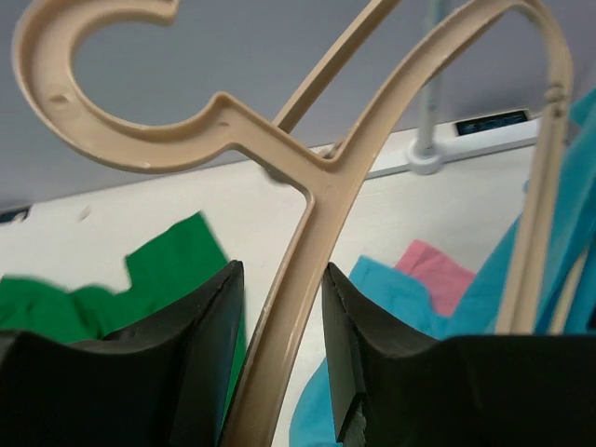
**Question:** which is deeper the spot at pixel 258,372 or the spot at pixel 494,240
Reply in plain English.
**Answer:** My answer is the spot at pixel 494,240.

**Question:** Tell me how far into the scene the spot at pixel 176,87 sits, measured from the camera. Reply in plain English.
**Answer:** It's 53.0 cm away.

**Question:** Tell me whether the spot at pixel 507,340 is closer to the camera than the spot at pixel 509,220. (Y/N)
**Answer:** Y.

